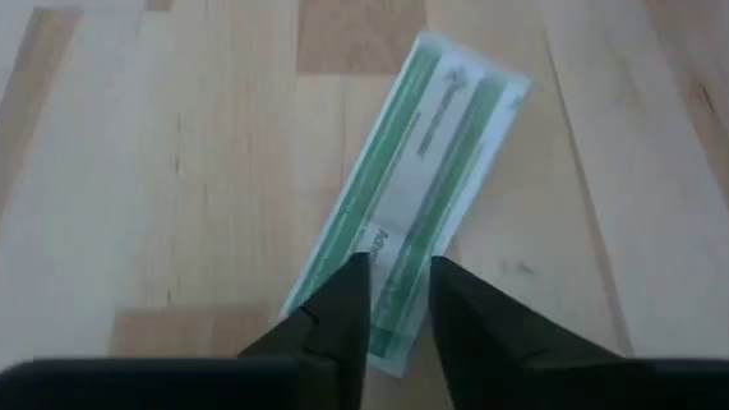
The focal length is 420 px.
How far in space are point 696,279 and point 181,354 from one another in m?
0.104

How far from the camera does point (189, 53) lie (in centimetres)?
9.1

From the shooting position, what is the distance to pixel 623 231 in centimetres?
8.9

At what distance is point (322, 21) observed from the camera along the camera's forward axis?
0.319ft

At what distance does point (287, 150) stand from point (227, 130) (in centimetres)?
1.3

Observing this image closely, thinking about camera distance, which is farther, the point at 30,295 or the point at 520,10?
the point at 520,10

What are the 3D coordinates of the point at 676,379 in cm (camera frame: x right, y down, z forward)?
(2.6, 1.5, 3.5)

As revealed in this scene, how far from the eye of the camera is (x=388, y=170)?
89 mm

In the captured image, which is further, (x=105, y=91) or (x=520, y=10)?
(x=520, y=10)

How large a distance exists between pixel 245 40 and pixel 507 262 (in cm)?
7.5

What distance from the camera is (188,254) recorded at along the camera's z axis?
7.7 centimetres

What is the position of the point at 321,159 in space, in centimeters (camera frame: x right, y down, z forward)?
(-0.9, -1.0, 8.7)

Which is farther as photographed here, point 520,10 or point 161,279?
point 520,10

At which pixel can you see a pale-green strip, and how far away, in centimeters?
(414, 173), 9.0 centimeters

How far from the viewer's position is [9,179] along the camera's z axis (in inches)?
3.09

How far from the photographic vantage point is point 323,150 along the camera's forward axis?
88mm

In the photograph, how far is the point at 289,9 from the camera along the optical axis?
3.83 inches
